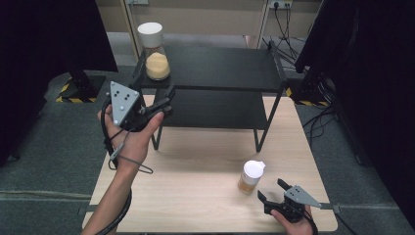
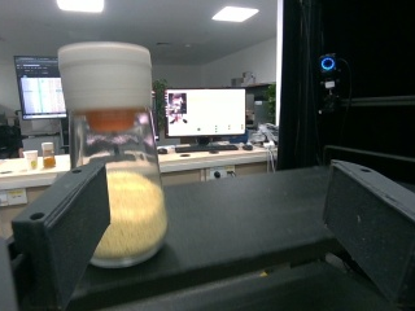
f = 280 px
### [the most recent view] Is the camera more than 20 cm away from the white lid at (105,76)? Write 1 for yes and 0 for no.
0

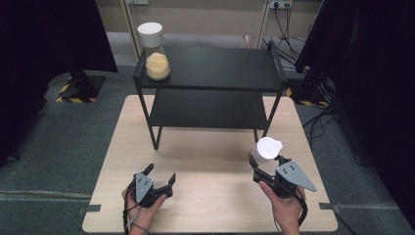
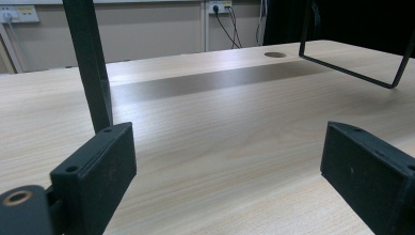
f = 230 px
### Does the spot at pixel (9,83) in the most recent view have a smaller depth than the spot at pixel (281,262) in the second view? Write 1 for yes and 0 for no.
0

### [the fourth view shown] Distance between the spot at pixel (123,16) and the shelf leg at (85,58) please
124.6 cm.

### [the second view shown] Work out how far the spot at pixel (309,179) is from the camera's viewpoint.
35.4 cm.

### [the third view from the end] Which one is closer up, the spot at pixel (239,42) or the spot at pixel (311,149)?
The spot at pixel (311,149).

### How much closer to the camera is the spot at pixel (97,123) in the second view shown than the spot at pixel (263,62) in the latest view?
26.5 cm.

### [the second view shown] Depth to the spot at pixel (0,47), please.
413.7 cm.

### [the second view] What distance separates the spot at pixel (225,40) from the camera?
461.7 cm.

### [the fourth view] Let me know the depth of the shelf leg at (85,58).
15.2 cm.

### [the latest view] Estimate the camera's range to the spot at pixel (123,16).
123.2 cm.

